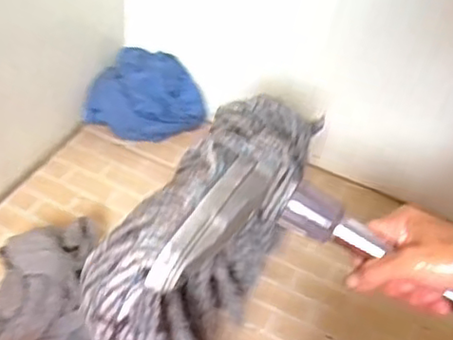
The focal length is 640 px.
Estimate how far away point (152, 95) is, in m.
0.895
